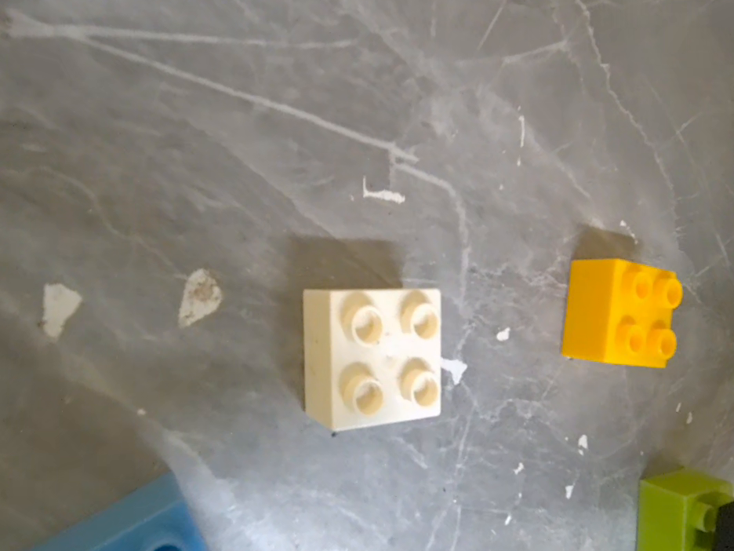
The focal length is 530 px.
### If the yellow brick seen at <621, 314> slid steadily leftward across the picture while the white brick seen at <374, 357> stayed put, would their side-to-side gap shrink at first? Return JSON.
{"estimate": "yes"}

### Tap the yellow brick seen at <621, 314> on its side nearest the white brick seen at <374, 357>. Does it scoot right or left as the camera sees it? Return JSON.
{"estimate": "right"}

